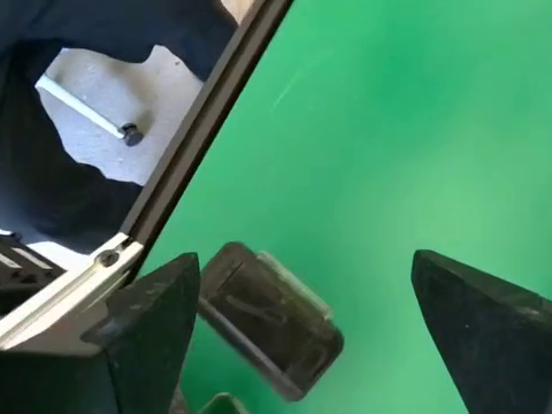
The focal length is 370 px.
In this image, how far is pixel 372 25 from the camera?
0.237 m

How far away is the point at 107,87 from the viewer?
1.033m

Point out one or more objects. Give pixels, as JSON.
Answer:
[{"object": "dark tin", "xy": [270, 320]}]

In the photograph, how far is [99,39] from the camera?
1.551 feet

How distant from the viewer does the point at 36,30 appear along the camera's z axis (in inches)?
16.73

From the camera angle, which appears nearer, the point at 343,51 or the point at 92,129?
the point at 343,51

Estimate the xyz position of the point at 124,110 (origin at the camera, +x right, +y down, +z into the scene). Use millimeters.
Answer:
(-418, -265, 1020)

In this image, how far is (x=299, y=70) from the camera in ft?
0.773

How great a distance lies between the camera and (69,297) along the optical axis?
190 mm

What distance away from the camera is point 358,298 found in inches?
8.22

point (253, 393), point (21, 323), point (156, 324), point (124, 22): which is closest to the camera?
point (156, 324)

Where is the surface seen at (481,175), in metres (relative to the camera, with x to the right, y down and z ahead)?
(0.118, -0.018, 0.216)

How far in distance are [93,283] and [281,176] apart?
12.1 centimetres

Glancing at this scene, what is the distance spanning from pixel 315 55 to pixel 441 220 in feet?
0.413

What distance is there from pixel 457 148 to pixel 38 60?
0.495 metres

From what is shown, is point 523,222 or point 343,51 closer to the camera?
point 523,222

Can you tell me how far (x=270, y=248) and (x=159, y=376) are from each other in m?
0.140

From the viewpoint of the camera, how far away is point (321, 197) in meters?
0.221
